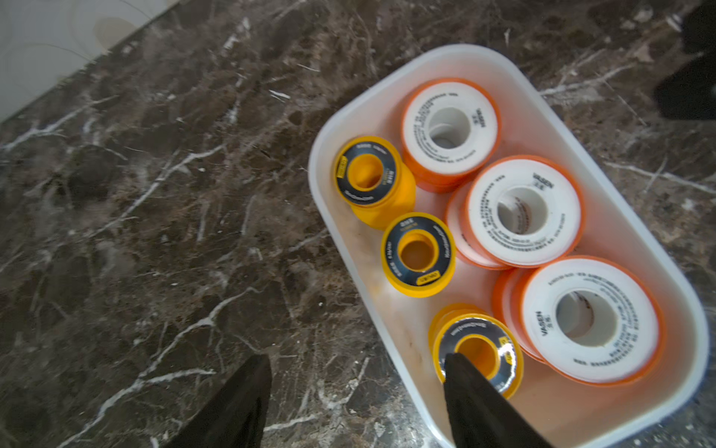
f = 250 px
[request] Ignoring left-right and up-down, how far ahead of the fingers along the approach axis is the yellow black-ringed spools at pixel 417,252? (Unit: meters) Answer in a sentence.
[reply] The approach-axis offset between the TCP and the yellow black-ringed spools at pixel 417,252 is 0.104m.
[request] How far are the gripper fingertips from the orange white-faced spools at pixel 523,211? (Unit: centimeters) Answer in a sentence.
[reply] From the fingertips, the distance to the orange white-faced spools at pixel 523,211 comes to 16.1cm.
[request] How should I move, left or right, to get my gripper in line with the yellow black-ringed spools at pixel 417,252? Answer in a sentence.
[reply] To line up with the yellow black-ringed spools at pixel 417,252, the gripper must shift right.
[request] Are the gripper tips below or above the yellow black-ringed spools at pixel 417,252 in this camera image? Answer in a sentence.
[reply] In the camera image, the gripper tips are below the yellow black-ringed spools at pixel 417,252.
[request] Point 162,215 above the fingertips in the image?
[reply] Yes.
